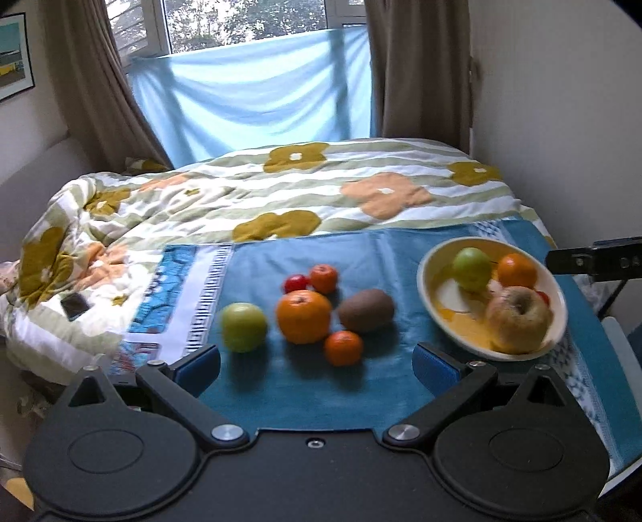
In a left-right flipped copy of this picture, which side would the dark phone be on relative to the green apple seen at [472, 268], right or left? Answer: right
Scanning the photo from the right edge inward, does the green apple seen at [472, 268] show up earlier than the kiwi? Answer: yes
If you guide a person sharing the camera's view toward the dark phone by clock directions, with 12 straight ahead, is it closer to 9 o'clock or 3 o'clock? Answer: 9 o'clock
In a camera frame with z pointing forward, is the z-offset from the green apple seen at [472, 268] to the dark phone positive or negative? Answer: positive
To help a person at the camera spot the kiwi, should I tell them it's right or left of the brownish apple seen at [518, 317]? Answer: left
